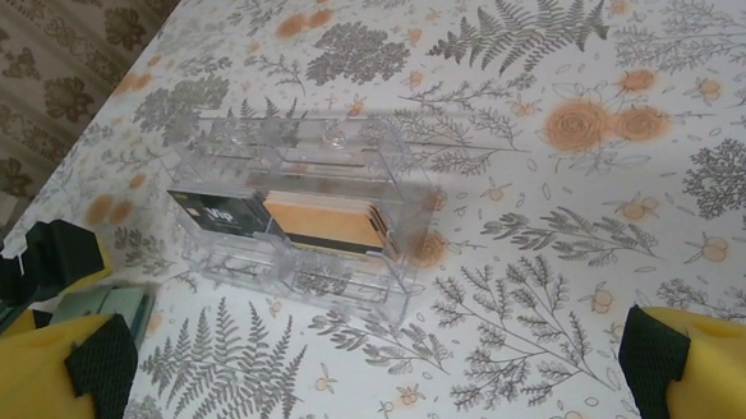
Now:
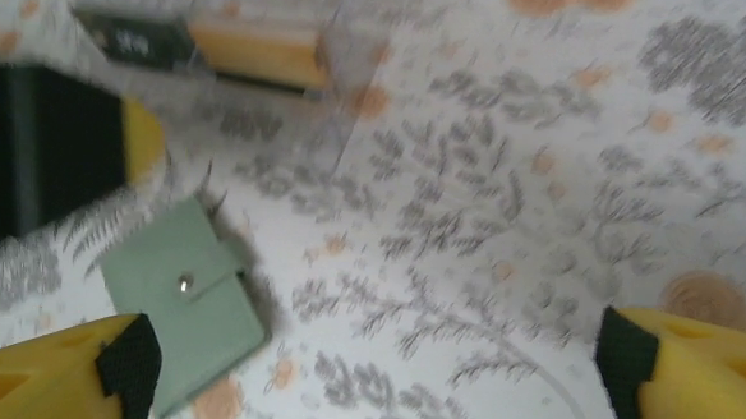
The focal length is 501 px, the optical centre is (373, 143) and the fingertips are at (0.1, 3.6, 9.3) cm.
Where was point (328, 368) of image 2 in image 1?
out of view
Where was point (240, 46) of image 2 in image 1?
[308, 215]
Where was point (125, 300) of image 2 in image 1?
out of view
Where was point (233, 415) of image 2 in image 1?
out of view
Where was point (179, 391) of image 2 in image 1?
out of view
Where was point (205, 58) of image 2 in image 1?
[279, 225]
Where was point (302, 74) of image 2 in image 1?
[362, 237]
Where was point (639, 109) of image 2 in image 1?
[693, 238]
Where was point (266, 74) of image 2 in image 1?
[331, 238]
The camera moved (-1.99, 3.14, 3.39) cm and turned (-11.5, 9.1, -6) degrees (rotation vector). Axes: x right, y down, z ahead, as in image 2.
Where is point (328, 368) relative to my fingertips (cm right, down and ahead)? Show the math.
Same point in image 1: out of view, so can't triangulate
Depth by eye ≈ 26.8 cm
Right of the camera = (x - centre x) * depth / focal length = (328 - 373) * 26.8 / 501 = -2.4 cm
Down from the camera = (y - centre y) * depth / focal length = (368 - 143) * 26.8 / 501 = 12.0 cm
Offset = (right, down, depth) - fingertips = (-2.4, 12.0, 26.8) - (0.1, 3.6, 9.3) = (-2.5, 8.4, 17.5) cm
Would closing now pinch that exact spot? no
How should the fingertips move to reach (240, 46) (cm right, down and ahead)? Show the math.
Same point in image 1: (308, 215)
Lens distortion: small
Without the rotation = (308, 215) rotated by (11.5, -9.1, 6) degrees = (223, 103)
Shift in y = 103 - 46 = 57 px
Pixels from centre = 103 - 143 = -40 px
Depth = (focal length * move down - pixels from centre * move ahead) / shift = (501 * 3.14 - (-40) * 3.39) / 57 = (1573.14 - (-135.6)) / 57 = 1708.74 / 57 = 30.0 cm
Right of the camera = (x - centre x) * depth / focal length = (240 - 373) * 30.0 / 501 = -8.0 cm
Down from the camera = (y - centre y) * depth / focal length = (46 - 143) * 30.0 / 501 = -5.8 cm
Offset = (right, down, depth) - fingertips = (-8.0, -5.8, 30.0) - (0.1, 3.6, 9.3) = (-8.1, -9.4, 20.7) cm
Would closing now pinch that exact spot? no
